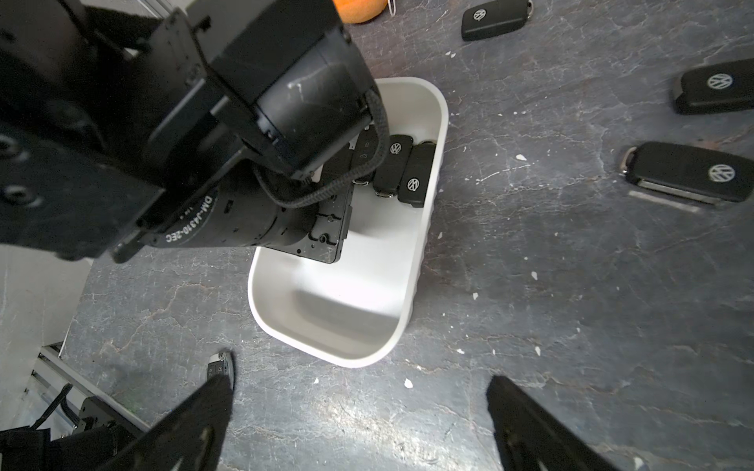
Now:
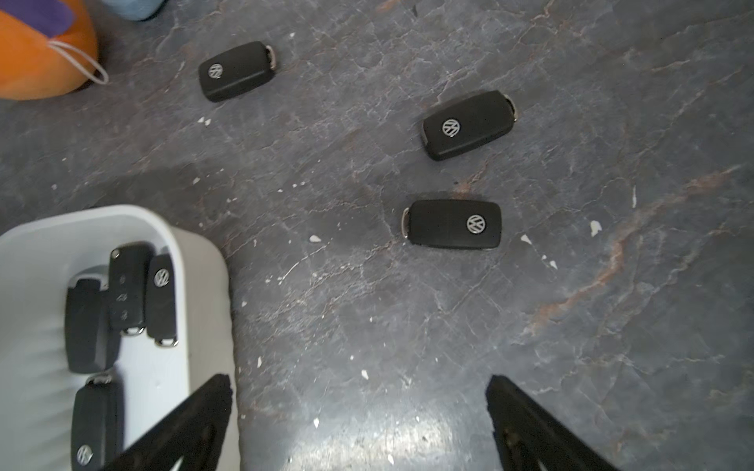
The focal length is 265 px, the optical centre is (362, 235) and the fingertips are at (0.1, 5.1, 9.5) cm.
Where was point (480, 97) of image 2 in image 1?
out of view
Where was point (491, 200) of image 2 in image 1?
[749, 158]
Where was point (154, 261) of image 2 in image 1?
[392, 137]
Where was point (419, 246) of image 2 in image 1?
[633, 186]
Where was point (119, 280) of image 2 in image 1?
[364, 145]
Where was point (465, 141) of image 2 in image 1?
[733, 97]
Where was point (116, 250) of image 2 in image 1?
[368, 125]
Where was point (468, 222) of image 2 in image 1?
[711, 169]
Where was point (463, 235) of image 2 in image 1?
[700, 181]
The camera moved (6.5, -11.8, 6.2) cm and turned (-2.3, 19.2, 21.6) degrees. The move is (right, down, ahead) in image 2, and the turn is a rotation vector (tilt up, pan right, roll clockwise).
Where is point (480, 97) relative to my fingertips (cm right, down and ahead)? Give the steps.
Match in image 1: out of view, so can't triangulate
Depth ≈ 19.8 cm
Right of the camera ≈ 8.8 cm
Down from the camera ≈ -9.7 cm
From the fingertips = (right, down, depth) - fingertips = (8.8, -9.7, 19.8) - (0.1, 5.1, 9.5) = (8.7, -14.8, 10.3) cm
Would closing now pinch that exact spot? no
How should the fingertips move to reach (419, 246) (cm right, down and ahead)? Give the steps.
Match in image 1: (633, 186)
Lens distortion: small
Without the rotation = (633, 186) rotated by (2.3, -19.2, -21.6) degrees = (469, 123)
Parallax in y = 123 - 246 = -123 px
Pixels from centre = 123 - 235 = -112 px
Depth = (focal length · move down - pixels from centre · move ahead) / parallax = (265 · (-11.8) - (-112) · 6.2) / (-123) = (-3127 - (-694.4)) / (-123) = -2432.6 / (-123) = 19.8 cm
Right of the camera = (x - centre x) · depth / focal length = (419 - 362) · 19.8 / 265 = 4.3 cm
Down from the camera = (y - centre y) · depth / focal length = (246 - 235) · 19.8 / 265 = 0.8 cm
From the fingertips = (right, down, depth) - fingertips = (4.3, 0.8, 19.8) - (0.1, 5.1, 9.5) = (4.2, -4.3, 10.3) cm
Would closing now pinch that exact spot? no
